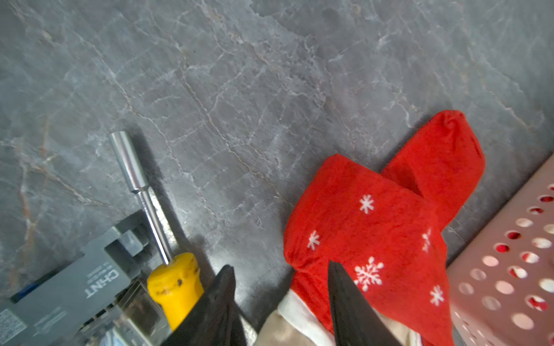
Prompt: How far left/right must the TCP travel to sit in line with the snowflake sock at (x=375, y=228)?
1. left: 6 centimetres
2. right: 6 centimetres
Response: 2. right: 6 centimetres

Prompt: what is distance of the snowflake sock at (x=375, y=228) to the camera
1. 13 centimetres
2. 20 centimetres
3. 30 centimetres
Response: 1. 13 centimetres

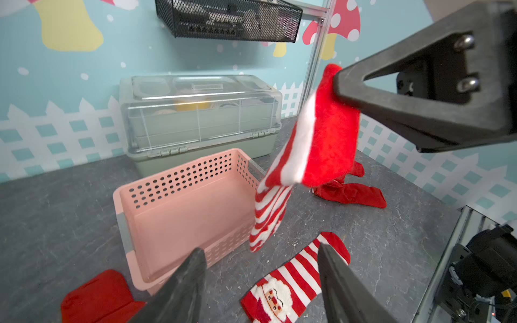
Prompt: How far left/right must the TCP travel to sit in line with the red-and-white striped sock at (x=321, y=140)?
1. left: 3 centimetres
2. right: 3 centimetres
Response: 2. right: 3 centimetres

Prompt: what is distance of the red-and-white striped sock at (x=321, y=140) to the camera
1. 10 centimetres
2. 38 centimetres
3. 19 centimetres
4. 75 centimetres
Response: 1. 10 centimetres

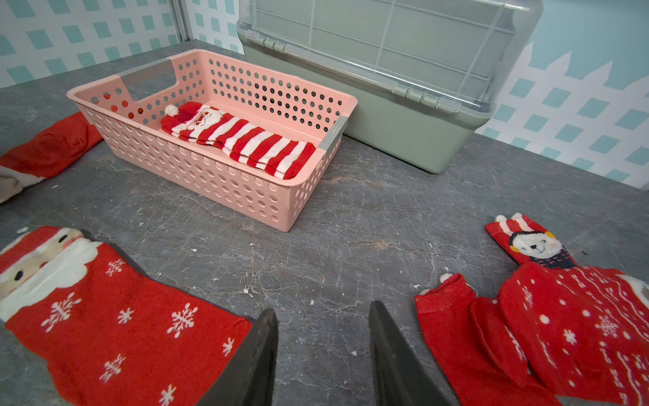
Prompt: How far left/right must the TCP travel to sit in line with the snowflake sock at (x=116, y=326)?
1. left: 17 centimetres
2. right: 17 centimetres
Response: 1. left: 17 centimetres

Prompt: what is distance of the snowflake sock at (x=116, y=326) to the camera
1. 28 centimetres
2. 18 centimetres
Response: 2. 18 centimetres

